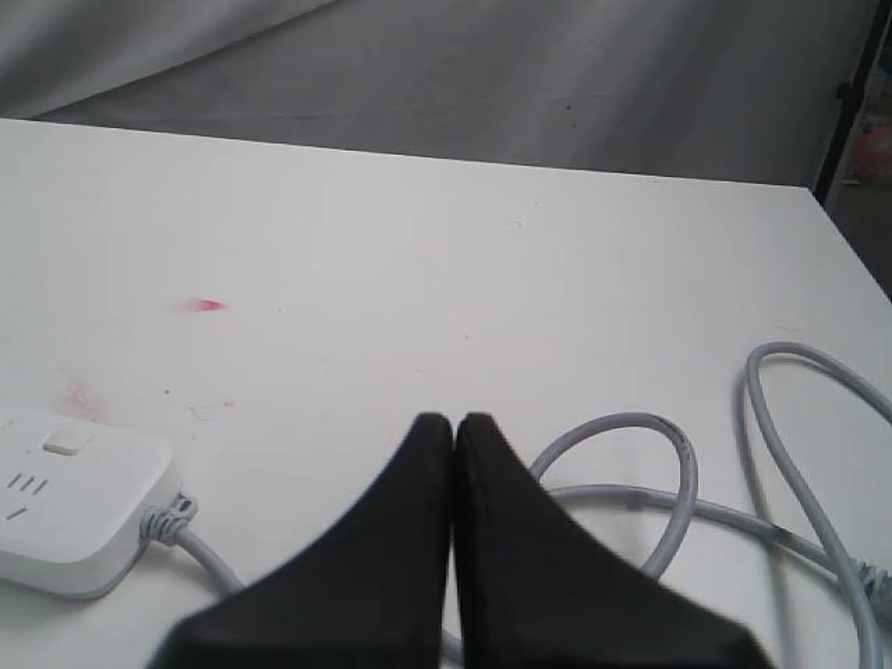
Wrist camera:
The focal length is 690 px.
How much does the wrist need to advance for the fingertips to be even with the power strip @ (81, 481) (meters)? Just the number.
0.149
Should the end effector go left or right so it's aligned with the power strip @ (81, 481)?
left
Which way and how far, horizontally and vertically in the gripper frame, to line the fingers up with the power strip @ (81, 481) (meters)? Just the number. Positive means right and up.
(-0.153, -0.098)
